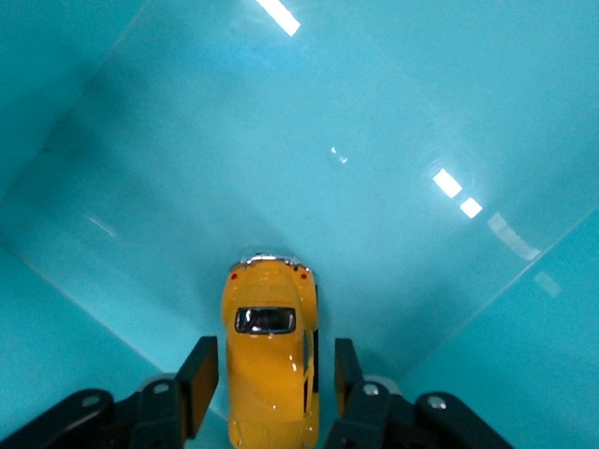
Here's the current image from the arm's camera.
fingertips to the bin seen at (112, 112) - left by 7.7 centimeters, then up by 11.2 centimeters, then forward by 1.8 centimeters
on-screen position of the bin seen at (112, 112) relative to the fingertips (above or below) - above
